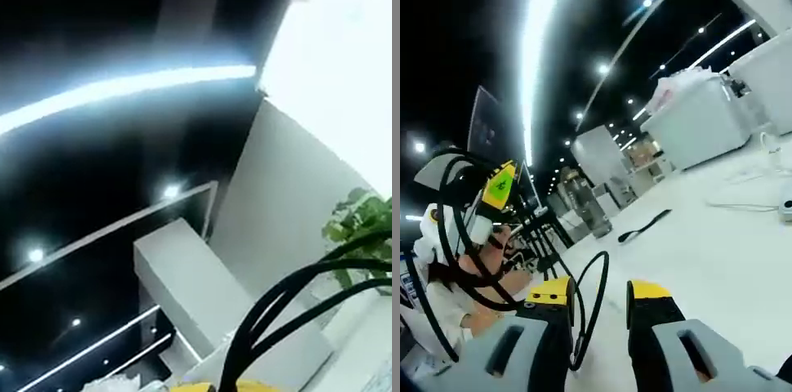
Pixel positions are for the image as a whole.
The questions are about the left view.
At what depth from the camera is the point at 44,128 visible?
199.9 centimetres

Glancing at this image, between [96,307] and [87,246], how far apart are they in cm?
139.2

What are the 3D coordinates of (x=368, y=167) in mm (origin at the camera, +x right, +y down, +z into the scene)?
(1544, -320, 2209)

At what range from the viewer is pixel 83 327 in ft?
13.194

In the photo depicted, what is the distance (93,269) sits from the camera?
11.513 ft

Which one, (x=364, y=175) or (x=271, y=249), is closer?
(x=364, y=175)

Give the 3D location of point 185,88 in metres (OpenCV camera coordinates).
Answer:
(-0.112, -1.040, 2.581)

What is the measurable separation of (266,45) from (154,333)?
17.412 ft

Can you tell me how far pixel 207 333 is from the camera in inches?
103.11

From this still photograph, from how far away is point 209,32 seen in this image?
2.267m

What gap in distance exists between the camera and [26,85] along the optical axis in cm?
167.9

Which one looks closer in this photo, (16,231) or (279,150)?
(16,231)

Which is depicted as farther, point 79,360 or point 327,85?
point 79,360

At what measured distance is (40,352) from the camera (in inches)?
141.84

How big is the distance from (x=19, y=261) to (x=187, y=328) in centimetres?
205.2

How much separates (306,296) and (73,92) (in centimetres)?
321.5

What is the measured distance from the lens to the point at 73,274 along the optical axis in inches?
130.33
